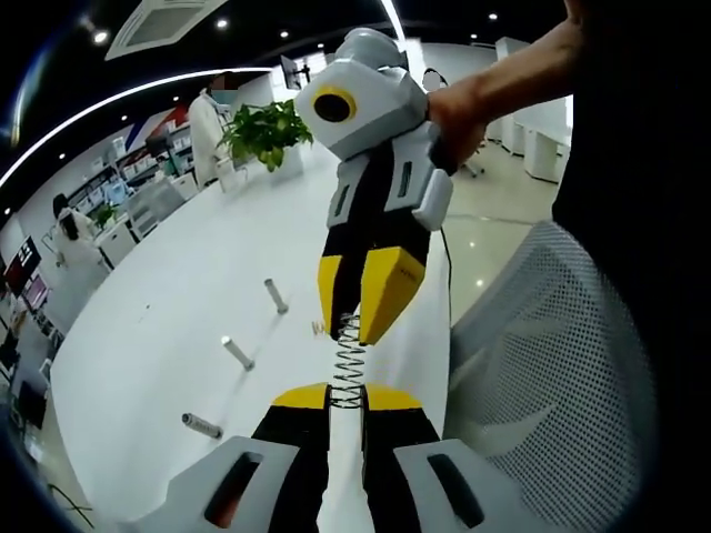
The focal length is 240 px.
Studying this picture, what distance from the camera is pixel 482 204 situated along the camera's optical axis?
2041 mm

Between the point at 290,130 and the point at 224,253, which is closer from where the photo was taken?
the point at 224,253

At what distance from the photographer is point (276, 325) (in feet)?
1.000

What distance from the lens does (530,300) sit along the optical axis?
15.5 centimetres

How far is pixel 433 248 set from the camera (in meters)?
0.373

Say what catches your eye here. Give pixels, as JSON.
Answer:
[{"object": "spring", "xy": [350, 360]}]

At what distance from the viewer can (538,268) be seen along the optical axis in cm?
14.6

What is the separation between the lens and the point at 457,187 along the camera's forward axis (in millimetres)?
2426

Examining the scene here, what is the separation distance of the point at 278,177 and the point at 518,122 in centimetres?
449.5

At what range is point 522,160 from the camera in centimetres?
313.5

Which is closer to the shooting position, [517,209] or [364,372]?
[364,372]

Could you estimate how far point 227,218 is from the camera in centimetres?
64.0

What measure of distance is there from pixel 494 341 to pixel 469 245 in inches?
65.15

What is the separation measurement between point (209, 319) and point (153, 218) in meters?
2.402

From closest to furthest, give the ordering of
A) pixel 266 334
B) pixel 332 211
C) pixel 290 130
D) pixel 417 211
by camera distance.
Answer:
pixel 417 211, pixel 332 211, pixel 266 334, pixel 290 130

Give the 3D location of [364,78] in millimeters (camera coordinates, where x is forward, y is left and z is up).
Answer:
(96, -8, 111)

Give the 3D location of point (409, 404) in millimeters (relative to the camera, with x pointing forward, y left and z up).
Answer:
(80, -23, -49)

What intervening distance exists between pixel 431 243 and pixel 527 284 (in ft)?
0.771
